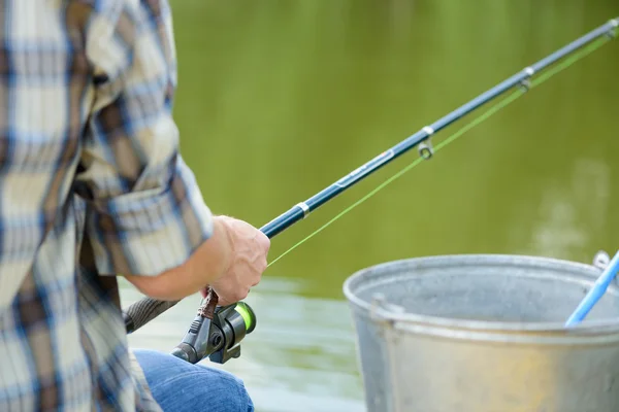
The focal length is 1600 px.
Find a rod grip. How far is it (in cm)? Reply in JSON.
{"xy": [144, 312], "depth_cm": 179.6}
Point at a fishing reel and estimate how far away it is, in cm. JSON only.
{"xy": [216, 332], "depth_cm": 191.1}
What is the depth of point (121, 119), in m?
1.421
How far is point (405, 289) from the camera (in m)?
2.060
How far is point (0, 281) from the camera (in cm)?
140.1
